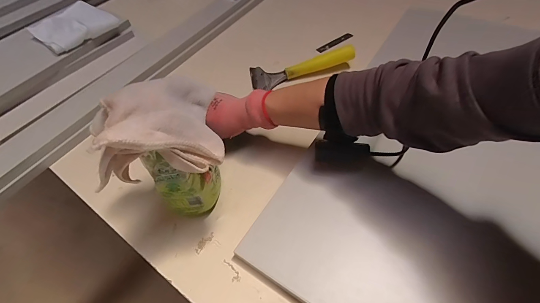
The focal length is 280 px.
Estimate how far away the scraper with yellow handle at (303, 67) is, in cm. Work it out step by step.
Opposite edges: (250, 81), (355, 56)
Physical span ≈ 21.4 cm
Apparent span = √((355 − 250)² + (81 − 56)²) = 108 px
Distance from the camera = focal length × physical span / apparent span = 280 × 21.4 / 108 = 55.5 cm
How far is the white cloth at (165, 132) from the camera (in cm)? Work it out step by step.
Opposite edges: (99, 167), (224, 144)
Physical span ≈ 12.6 cm
Apparent span = √((224 − 99)² + (167 − 144)²) = 127 px
Distance from the camera = focal length × physical span / apparent span = 280 × 12.6 / 127 = 27.8 cm
